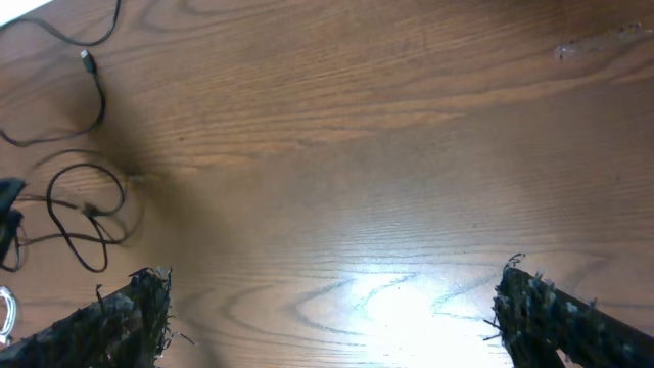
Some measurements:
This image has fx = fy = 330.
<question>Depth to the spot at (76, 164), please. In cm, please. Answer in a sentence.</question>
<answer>It's about 58.6 cm away.</answer>
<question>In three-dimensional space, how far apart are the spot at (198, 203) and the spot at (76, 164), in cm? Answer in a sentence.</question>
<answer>The distance is about 27.1 cm.</answer>
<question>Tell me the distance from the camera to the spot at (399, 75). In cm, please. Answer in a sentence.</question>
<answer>It's 40.4 cm away.</answer>
